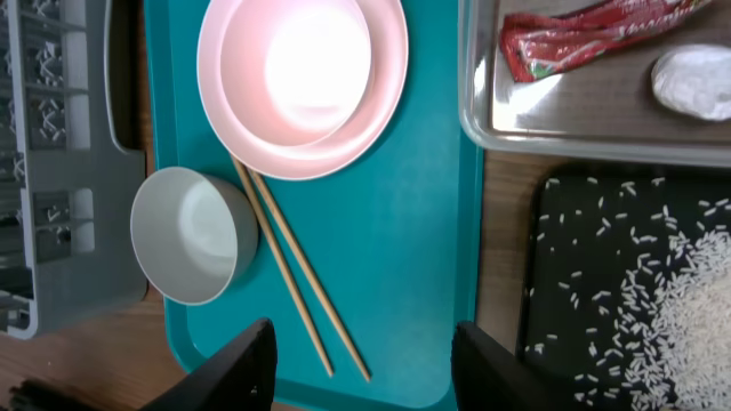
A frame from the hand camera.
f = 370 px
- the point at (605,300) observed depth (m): 0.253
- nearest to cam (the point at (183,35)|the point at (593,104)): point at (593,104)
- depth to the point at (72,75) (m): 0.320
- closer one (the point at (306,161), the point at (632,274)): point at (632,274)
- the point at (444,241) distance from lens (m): 0.287
